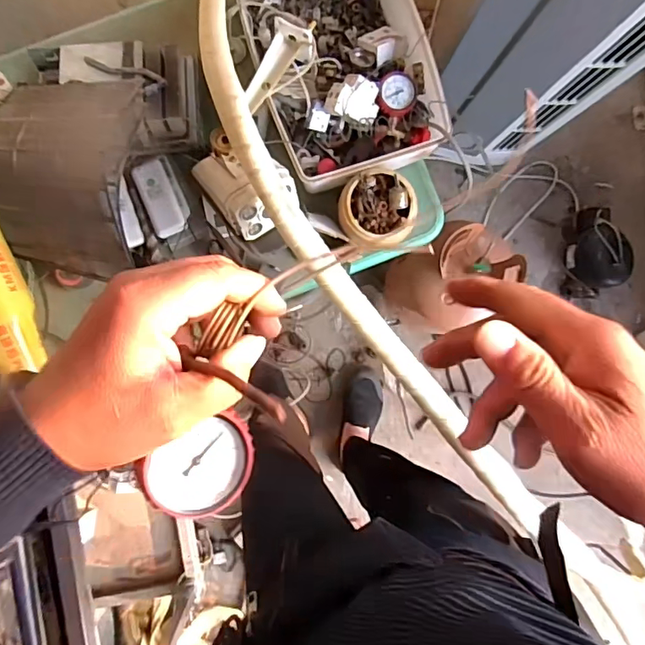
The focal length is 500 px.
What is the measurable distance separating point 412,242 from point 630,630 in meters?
1.352

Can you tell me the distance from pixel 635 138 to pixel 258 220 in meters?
1.238

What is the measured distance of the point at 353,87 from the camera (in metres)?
0.758

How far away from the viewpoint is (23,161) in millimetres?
740

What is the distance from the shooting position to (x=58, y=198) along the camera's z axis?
2.426ft

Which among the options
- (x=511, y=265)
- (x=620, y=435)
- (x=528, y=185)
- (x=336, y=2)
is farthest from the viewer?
(x=528, y=185)

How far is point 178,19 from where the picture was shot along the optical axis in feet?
2.914

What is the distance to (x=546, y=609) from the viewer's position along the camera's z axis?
43.7 centimetres

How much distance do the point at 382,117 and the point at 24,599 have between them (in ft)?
2.571

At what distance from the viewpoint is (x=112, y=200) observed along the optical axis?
0.673 m

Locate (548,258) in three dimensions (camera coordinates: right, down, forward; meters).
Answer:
(0.624, -0.183, 1.423)

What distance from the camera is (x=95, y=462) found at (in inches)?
9.57

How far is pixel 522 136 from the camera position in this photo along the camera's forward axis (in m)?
1.151

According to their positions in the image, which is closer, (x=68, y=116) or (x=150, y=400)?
(x=150, y=400)

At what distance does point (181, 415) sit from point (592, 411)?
0.188m

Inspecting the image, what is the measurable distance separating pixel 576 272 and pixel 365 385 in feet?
2.029

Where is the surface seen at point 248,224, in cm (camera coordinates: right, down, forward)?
(-11.1, -14.7, 73.3)

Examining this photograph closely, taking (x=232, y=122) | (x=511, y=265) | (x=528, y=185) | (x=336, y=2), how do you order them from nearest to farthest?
(x=232, y=122)
(x=336, y=2)
(x=511, y=265)
(x=528, y=185)

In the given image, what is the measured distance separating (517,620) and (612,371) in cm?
24.6

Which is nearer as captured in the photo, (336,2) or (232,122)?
(232,122)

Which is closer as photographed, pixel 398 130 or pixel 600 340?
pixel 600 340

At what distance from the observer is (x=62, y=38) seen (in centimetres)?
85.2

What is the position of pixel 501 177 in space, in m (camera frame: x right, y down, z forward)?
(0.490, -0.403, 1.385)
